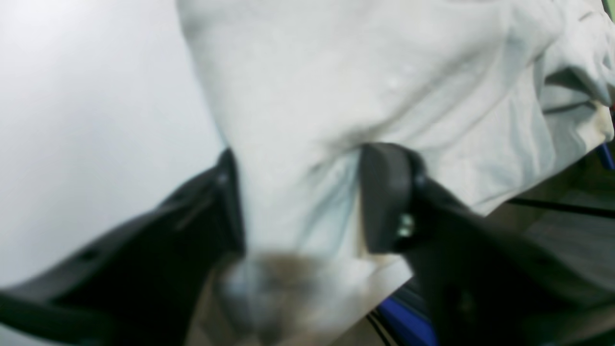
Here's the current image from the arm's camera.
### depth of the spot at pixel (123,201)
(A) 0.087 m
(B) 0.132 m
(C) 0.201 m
A

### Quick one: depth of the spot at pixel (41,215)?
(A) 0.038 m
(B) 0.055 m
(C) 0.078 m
C

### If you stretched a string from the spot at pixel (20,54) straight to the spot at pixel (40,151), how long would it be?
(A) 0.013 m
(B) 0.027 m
B

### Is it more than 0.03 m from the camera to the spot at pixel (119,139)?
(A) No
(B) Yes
B

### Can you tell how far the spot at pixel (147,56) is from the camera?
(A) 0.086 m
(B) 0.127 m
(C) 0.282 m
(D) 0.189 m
A

